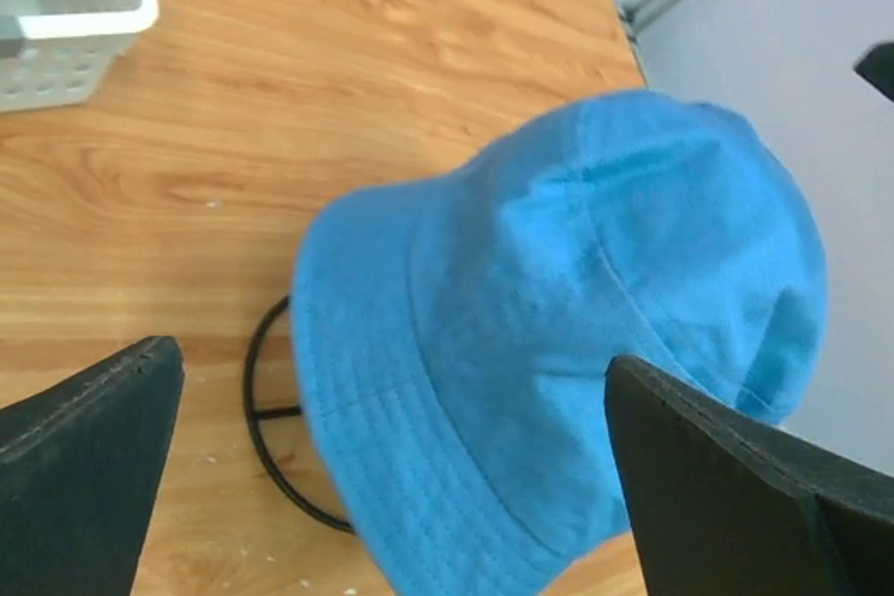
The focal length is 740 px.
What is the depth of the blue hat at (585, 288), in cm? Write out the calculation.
True span ≈ 18.8 cm
Edges: (334, 481), (765, 151)
Apparent span = √((765 - 334)² + (481 - 151)²) = 543 px
Distance = focal length · true span / apparent span = 740 · 18.8 / 543 = 25.6 cm
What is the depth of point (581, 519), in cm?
24.9
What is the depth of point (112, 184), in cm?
38.2
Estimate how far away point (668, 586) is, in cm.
11.4
